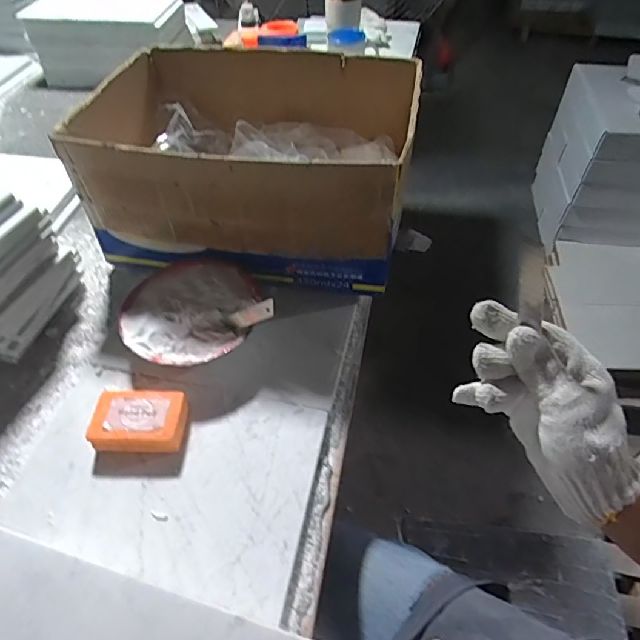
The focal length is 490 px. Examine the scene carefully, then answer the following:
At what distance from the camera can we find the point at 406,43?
1.353 m

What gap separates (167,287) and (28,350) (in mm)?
204

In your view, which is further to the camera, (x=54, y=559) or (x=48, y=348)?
(x=48, y=348)

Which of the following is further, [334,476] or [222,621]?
[334,476]

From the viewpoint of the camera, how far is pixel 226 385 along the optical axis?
568mm

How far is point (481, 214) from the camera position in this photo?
205.5cm

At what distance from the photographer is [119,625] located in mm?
366

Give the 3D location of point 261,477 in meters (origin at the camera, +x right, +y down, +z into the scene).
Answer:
(-0.060, 0.163, 0.502)

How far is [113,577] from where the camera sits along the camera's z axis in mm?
390

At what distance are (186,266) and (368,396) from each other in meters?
0.876

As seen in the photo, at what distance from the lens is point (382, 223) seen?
0.564 meters

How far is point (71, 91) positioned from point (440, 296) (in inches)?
42.29

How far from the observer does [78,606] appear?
1.232ft

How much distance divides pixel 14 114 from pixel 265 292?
0.824 meters

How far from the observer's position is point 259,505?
485mm

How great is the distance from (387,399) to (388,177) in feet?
3.134

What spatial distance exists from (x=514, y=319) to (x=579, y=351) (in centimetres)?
4.8

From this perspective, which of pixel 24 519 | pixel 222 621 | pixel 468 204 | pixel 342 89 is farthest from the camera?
pixel 468 204

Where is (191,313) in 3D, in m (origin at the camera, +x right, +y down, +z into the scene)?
(-0.156, -0.008, 0.588)

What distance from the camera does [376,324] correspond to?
1.393 m

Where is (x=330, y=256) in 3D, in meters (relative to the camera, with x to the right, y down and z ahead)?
(0.014, -0.082, 0.620)

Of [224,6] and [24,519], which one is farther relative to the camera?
[224,6]

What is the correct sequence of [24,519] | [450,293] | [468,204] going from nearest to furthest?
[24,519] → [450,293] → [468,204]
